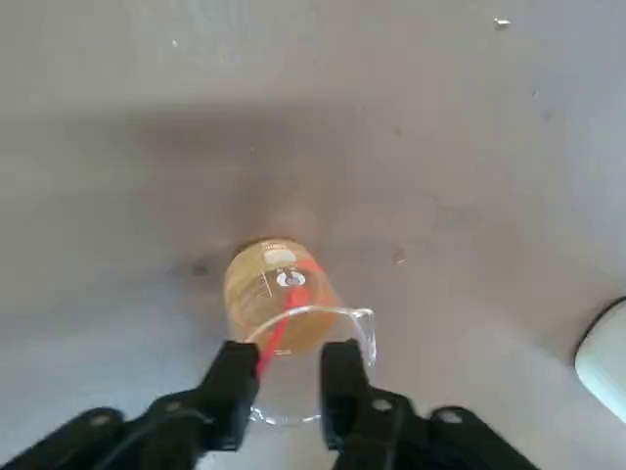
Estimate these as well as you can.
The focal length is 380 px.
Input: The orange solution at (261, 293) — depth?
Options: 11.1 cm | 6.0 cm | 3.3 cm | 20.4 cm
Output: 20.4 cm
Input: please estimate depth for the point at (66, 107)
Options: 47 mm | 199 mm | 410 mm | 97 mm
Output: 199 mm
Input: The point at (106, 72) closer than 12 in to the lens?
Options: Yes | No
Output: Yes
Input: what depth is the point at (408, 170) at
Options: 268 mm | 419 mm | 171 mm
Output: 268 mm
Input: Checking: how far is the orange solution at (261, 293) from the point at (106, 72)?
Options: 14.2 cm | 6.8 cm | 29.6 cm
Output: 14.2 cm
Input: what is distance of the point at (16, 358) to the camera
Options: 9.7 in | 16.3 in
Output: 9.7 in
